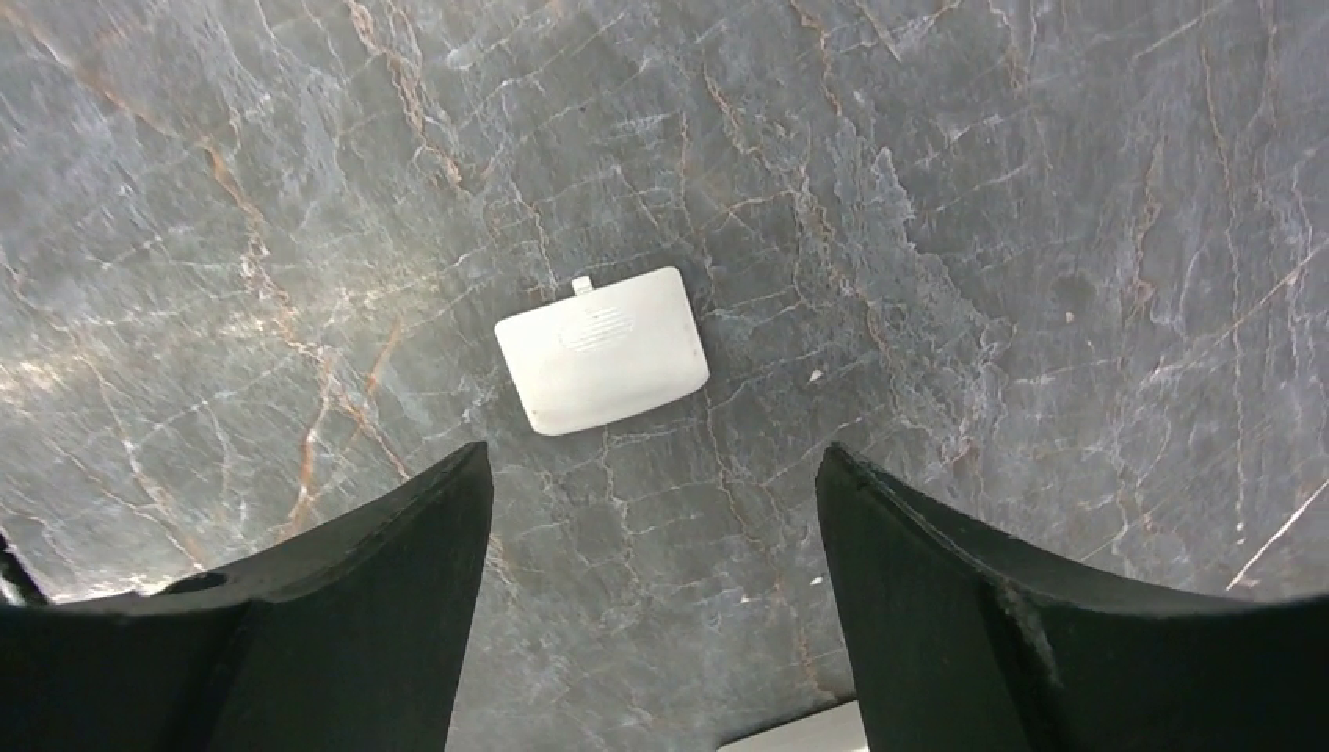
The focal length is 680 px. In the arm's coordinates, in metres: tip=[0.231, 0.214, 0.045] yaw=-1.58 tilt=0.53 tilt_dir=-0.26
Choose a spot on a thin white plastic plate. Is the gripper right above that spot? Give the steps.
Thin white plastic plate: pixel (602, 351)
Spot straight below the gripper: (638, 398)
Error right in the image ≈ -0.009 m
Error up in the image ≈ 0.014 m
Image right, in the arm's axes = (cos(yaw), sin(yaw)) = (cos(-1.58), sin(-1.58)) = (-0.009, -1.000)
Image up, in the arm's axes = (-sin(yaw), cos(yaw)) = (1.000, -0.009)
Move = error right * image right + error up * image up = -0.009 * (-0.009, -1.000) + 0.014 * (1.000, -0.009) = (0.014, 0.009) m
New position = tip + move = (0.231, 0.214) + (0.014, 0.009) = (0.245, 0.223) m
Distance to move = sqrt(0.014^2 + 0.009^2) = 0.017 m
Lined up (within 0.02 m)? 0.017 < 0.02, so yes
